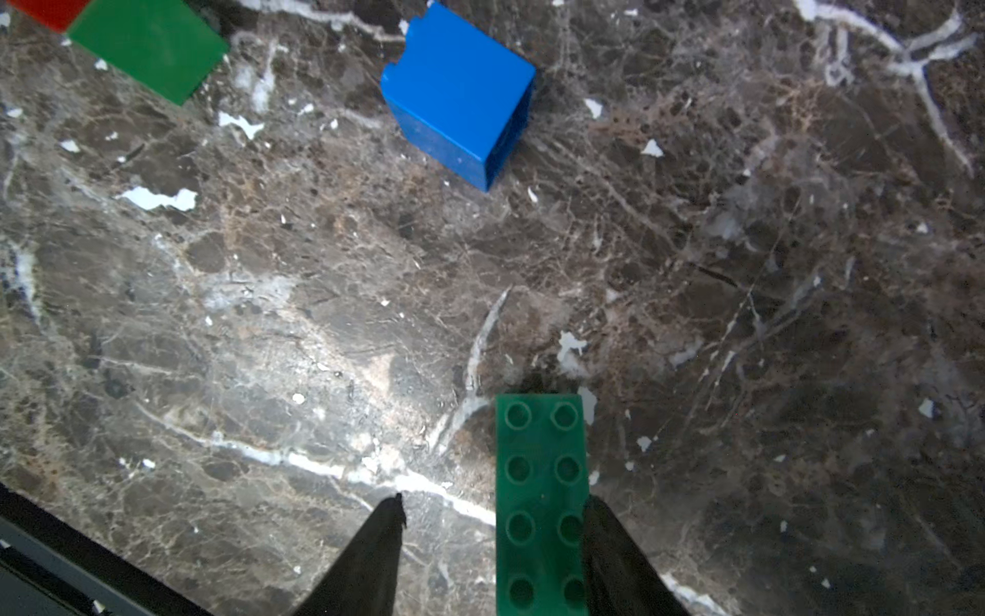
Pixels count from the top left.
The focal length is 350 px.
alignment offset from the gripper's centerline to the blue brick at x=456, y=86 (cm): left: 1.1; up: 10.0
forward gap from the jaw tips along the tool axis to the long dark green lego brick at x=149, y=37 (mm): 82
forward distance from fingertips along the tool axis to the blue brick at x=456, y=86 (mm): 64
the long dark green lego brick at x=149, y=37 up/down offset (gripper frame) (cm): up: 11.5
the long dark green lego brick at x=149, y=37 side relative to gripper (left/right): left
